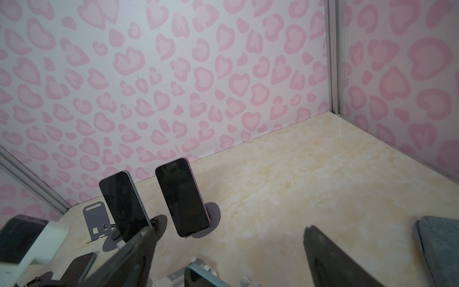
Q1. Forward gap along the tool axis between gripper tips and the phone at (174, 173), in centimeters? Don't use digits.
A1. Twenty centimetres.

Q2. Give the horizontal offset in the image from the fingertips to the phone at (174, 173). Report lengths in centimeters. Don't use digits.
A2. Ten centimetres left.

